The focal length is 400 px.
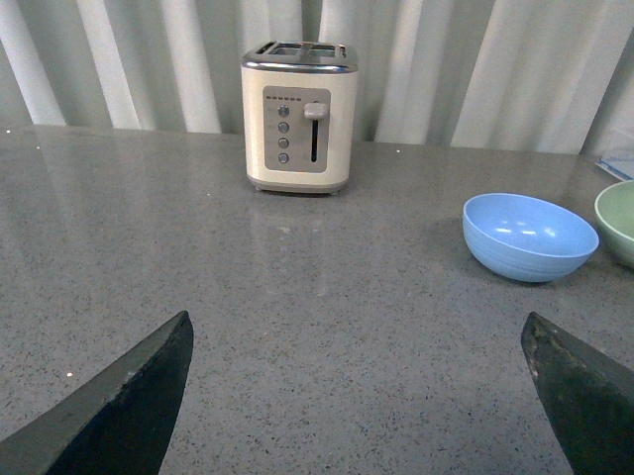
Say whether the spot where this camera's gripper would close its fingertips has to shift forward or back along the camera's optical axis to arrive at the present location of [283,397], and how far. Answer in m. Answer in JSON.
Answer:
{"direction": "forward", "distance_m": 0.189}

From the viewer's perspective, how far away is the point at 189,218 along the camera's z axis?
51.0 cm

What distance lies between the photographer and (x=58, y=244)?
0.448 meters

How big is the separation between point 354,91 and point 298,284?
0.856 ft

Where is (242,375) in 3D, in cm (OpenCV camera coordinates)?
(-5.8, 10.3, 30.6)

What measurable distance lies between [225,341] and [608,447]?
0.967ft

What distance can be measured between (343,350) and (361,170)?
40.4cm

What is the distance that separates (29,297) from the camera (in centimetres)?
37.3

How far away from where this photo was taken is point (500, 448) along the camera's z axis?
0.862ft

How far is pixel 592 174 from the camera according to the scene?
69.9 cm

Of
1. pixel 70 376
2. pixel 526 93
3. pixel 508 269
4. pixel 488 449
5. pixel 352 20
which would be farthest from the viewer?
pixel 526 93

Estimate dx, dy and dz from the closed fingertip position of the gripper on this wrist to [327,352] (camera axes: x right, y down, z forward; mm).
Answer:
(0, 70, 228)

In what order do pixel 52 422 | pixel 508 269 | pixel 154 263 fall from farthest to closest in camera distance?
pixel 154 263
pixel 508 269
pixel 52 422

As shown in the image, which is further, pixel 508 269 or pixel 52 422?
pixel 508 269

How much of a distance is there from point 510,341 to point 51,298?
426 millimetres

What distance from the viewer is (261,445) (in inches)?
10.19

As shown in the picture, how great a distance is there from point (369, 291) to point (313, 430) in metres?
0.162

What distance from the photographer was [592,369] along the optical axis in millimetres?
78

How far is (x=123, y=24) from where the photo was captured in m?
0.712

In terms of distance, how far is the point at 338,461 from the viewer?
252mm

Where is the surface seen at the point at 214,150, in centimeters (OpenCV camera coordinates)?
(-18.9, -17.1, 73.0)

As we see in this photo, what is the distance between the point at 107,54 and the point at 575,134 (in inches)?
36.04

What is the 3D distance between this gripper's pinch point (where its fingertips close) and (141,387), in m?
0.051

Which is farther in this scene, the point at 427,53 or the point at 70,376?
the point at 427,53

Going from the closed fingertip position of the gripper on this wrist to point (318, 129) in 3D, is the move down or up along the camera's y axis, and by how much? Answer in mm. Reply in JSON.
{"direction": "up", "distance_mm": 168}

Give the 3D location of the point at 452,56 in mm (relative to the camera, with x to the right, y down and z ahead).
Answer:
(251, -346, 728)

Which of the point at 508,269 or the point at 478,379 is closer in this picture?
the point at 478,379
